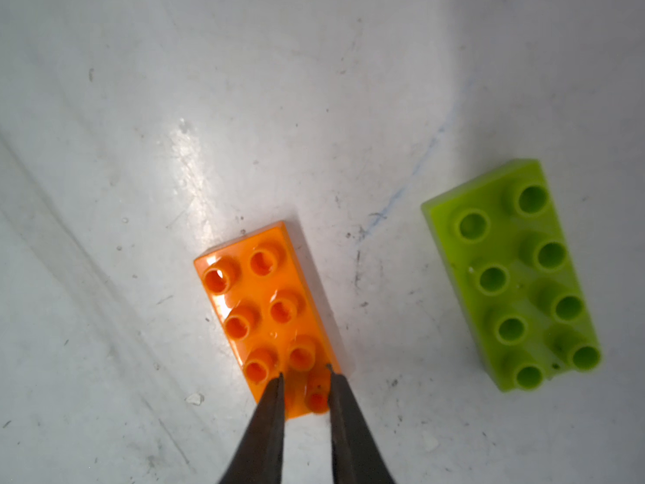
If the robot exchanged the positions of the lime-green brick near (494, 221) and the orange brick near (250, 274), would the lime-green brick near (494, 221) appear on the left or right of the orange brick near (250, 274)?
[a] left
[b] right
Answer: a
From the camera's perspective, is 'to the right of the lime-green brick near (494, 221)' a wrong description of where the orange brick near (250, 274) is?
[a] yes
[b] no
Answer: a
